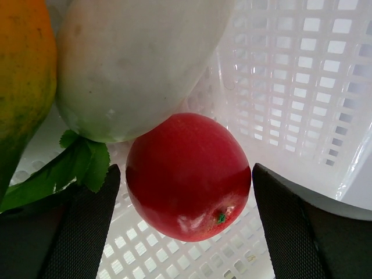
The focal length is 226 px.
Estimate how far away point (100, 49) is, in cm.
7.4
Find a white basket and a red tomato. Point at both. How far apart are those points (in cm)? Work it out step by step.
White basket: at (302, 69), depth: about 13.0 cm
Red tomato: at (187, 174), depth: about 11.4 cm
Difference in the image plane: about 8.9 cm
Depth difference = 13.0 - 11.4 = 1.6 cm
Straight-line distance = sqrt(difference in the image plane^2 + depth difference^2) = sqrt(8.9^2 + 1.6^2) = 9.0 cm
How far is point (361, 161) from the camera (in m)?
0.145
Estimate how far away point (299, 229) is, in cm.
8.4
